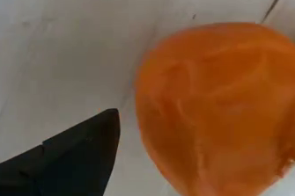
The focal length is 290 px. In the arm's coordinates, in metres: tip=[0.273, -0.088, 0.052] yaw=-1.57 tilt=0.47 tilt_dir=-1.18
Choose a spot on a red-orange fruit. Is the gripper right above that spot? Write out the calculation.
Red-orange fruit: pixel (224, 113)
Spot straight below the gripper: (213, 121)
Error right in the picture ≈ -0.006 m, ignoring height (the point only appears right of the landing spot because of the viewpoint)
Error up in the picture ≈ 0.008 m
Picture right, in the arm's axes = (cos(yaw), sin(yaw)) = (cos(-1.57), sin(-1.57)) = (0.001, -1.000)
Picture up, in the arm's axes = (-sin(yaw), cos(yaw)) = (1.000, 0.001)
Move = error right · picture right + error up · picture up = -0.006 · (0.001, -1.000) + 0.008 · (1.000, 0.001) = (0.008, 0.006) m
Target = tip + move = (0.273, -0.088) + (0.008, 0.006) = (0.281, -0.082) m
Distance to move = √(0.008² + 0.006²) = 0.010 m
Lined up (within 0.02 m)? 0.010 < 0.02, so yes
